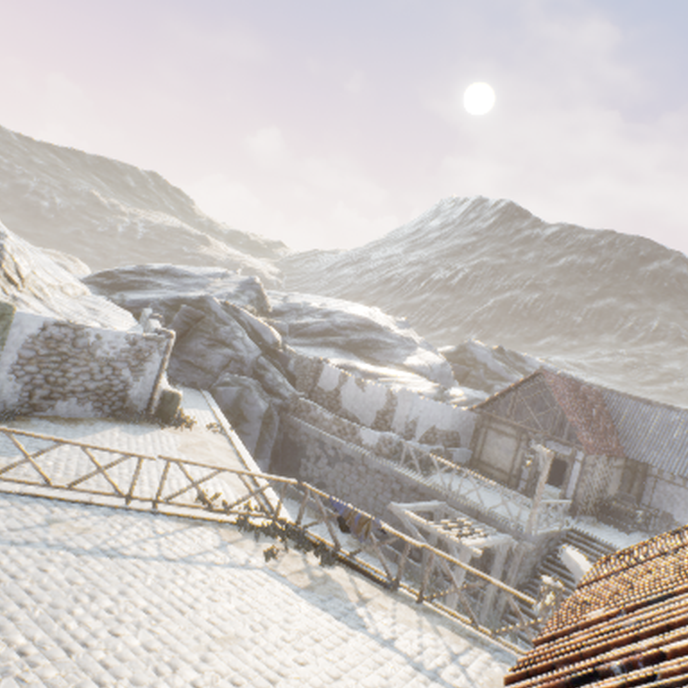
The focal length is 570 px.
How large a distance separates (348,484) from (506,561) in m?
7.86

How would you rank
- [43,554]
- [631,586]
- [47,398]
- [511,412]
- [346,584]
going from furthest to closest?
[511,412] → [47,398] → [346,584] → [43,554] → [631,586]

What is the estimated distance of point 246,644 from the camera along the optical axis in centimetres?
953

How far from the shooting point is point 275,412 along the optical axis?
98.0 feet

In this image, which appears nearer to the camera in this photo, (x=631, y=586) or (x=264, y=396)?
(x=631, y=586)

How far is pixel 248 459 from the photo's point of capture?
1928 cm

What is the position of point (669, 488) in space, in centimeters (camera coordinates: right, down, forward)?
(1583, 693, 2807)

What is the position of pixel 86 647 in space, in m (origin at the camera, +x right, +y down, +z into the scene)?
(-3.54, 4.16, 8.38)

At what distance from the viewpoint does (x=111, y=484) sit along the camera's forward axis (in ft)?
42.9

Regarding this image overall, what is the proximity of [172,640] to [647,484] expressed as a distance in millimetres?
26525

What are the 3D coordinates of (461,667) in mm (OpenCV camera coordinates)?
(2125, 5759, 10725)

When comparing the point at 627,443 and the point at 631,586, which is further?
the point at 627,443

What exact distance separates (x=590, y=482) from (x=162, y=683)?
22.6m

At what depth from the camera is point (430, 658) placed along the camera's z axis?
10726mm

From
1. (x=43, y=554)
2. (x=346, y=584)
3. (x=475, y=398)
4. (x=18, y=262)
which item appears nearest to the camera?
(x=43, y=554)

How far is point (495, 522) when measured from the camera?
71.0 ft

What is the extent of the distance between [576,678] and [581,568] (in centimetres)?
507

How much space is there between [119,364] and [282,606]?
11.5 metres

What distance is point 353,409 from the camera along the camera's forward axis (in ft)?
94.2

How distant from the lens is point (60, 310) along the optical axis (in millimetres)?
23825

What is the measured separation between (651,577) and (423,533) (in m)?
18.4

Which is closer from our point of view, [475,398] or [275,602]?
[275,602]

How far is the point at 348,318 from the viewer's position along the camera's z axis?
43385mm
